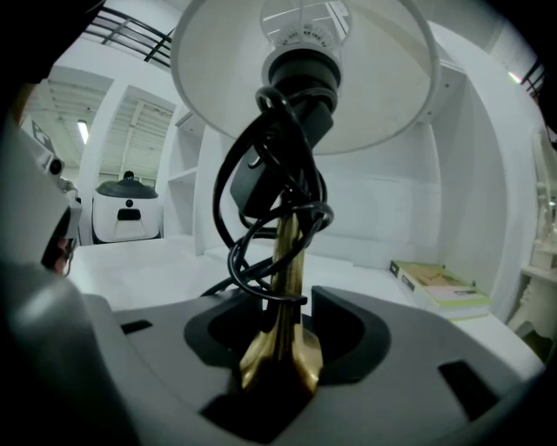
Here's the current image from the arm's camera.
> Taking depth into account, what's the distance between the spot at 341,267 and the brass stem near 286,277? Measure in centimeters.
Around 29.9 centimeters.
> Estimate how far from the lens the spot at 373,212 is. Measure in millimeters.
348 millimeters.
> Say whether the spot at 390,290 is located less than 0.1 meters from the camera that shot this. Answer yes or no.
no
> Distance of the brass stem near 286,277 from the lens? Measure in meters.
0.082 meters.
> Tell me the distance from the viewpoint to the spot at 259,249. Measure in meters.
It's about 0.427 meters away.
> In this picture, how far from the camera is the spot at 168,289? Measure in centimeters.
17.2 centimeters.
